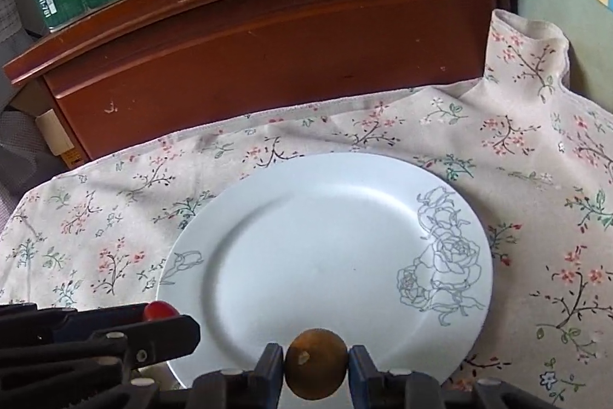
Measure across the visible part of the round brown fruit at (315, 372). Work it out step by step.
Actual span ≈ 2.6 cm
Endpoints: (314, 400), (319, 328)
Apparent span = √((319 - 314)² + (400 - 328)²) = 72 px
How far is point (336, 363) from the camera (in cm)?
13.5
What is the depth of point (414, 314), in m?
0.214
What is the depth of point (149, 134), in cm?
37.6
